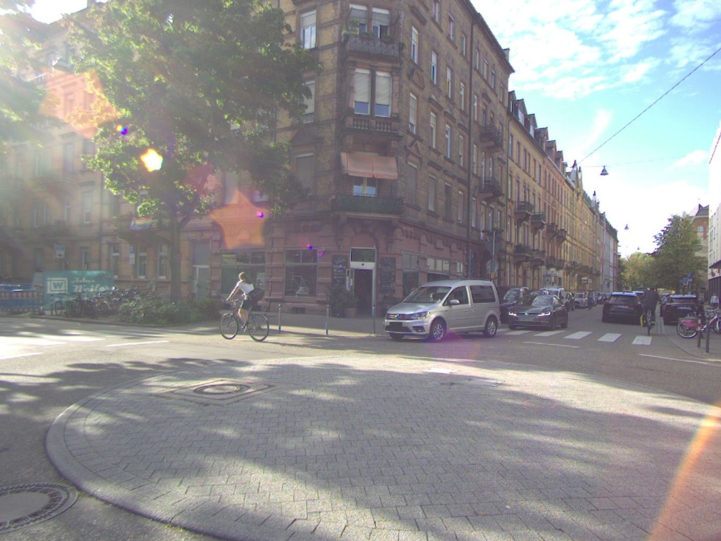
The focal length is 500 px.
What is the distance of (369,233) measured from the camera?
2382 cm

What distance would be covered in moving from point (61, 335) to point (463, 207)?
82.5 ft

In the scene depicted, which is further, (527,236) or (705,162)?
(705,162)

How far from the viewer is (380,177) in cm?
2380

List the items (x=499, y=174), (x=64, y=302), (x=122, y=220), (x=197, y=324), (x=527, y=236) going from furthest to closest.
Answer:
(x=527, y=236) > (x=499, y=174) > (x=122, y=220) > (x=64, y=302) > (x=197, y=324)

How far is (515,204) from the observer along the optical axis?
148ft

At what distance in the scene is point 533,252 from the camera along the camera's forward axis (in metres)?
51.8

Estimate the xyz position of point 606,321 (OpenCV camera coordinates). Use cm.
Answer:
(1167, 232, 2378)

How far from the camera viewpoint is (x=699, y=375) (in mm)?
8648

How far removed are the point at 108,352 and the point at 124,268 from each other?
2321 cm

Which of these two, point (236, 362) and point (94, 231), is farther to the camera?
point (94, 231)

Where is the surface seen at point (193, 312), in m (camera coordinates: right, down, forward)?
(-6.78, 1.64, 20.48)

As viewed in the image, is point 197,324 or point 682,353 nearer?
point 682,353

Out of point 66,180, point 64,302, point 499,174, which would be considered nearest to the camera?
point 64,302

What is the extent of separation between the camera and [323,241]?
23254 mm

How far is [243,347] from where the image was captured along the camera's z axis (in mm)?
10964

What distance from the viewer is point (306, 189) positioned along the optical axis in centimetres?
1957

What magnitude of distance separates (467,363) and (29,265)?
3827cm

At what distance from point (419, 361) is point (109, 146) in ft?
53.3

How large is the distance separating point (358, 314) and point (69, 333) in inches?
443

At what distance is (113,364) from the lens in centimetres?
846

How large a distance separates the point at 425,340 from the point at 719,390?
6.85 metres

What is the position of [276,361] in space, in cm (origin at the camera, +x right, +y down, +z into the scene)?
(-144, 149, 856)
